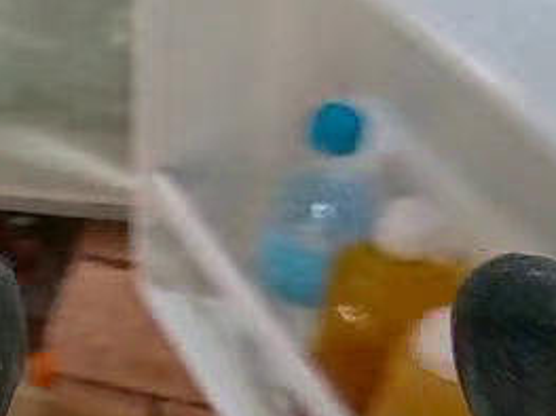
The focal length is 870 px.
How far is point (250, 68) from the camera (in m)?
0.47
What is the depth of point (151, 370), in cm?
74.6
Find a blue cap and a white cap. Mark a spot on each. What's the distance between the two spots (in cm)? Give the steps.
Blue cap: at (339, 125), depth ≈ 41.5 cm
White cap: at (413, 229), depth ≈ 39.7 cm
Gap in the image plane ≈ 5.9 cm
Depth gap = 41.5 − 39.7 = 1.8 cm
Total distance = √(gap in the image plane² + depth gap²) = √(5.9² + 1.8²) = 6.2 cm
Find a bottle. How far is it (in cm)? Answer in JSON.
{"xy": [400, 273], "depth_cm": 40.3}
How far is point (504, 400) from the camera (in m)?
0.09
